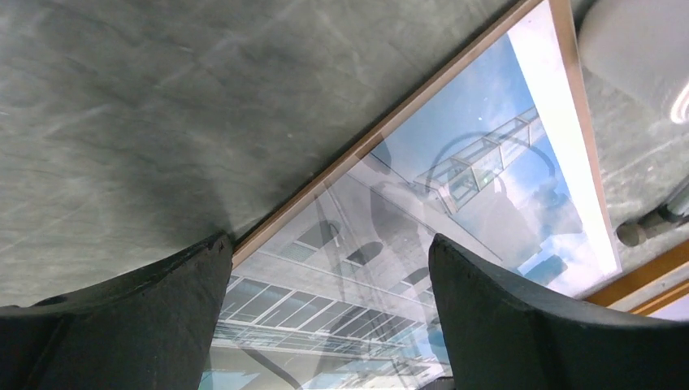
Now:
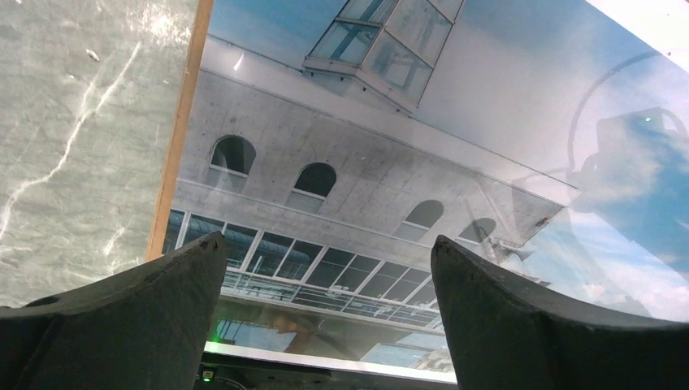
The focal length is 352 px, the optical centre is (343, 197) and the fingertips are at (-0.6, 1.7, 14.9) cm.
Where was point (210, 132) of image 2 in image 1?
[316, 217]
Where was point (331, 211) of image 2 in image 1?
[359, 275]
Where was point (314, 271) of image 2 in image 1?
[312, 320]
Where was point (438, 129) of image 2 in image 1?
[458, 225]
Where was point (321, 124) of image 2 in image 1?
[396, 217]
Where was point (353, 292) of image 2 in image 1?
[331, 333]
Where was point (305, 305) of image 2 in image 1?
[285, 347]
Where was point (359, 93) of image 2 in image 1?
[432, 200]
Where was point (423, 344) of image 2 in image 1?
[355, 368]
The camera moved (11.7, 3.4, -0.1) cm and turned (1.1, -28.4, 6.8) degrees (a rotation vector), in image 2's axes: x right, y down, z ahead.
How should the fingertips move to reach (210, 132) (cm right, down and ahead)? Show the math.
Match in image 1: (316, 217)
Lens distortion: small
Corrected for the turn = (316, 217) rotated by (-1.1, 28.4, -6.8) degrees = (503, 218)
Shift in x = 503 - 210 = 293 px
Pixels from centre = 503 - 343 = 160 px
Depth = (focal length * move right - pixels from centre * move ahead) / shift = (352 * 11.7 - 160 * (-0.1)) / 293 = (4118.4 - (-16)) / 293 = 4134.4 / 293 = 14.1 cm
Right of the camera = (x - centre x) * depth / focal length = (210 - 343) * 14.1 / 352 = -5.3 cm
Down from the camera = (y - centre y) * depth / focal length = (132 - 197) * 14.1 / 352 = -2.6 cm
From the fingertips = (right, down, depth) - fingertips = (-5.3, -2.6, 14.1) - (-0.6, 1.7, 14.9) = (-4.7, -4.3, -0.8) cm
If I closed now, would that point be between the fingertips? no
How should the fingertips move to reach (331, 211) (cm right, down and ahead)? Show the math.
Match in image 1: (359, 275)
Lens distortion: small
Corrected for the turn = (359, 275) rotated by (-1.1, 28.4, -6.8) degrees = (567, 282)
Shift in x = 567 - 331 = 236 px
Pixels from centre = 567 - 343 = 224 px
Depth = (focal length * move right - pixels from centre * move ahead) / shift = (352 * 11.7 - 224 * (-0.1)) / 236 = (4118.4 - (-22.4)) / 236 = 4140.8 / 236 = 17.5 cm
Right of the camera = (x - centre x) * depth / focal length = (331 - 343) * 17.5 / 352 = -0.6 cm
Down from the camera = (y - centre y) * depth / focal length = (211 - 197) * 17.5 / 352 = 0.7 cm
From the fingertips = (right, down, depth) - fingertips = (-0.6, 0.7, 17.5) - (-0.6, 1.7, 14.9) = (0.0, -1.0, 2.6) cm
If I closed now, would that point be between the fingertips? no
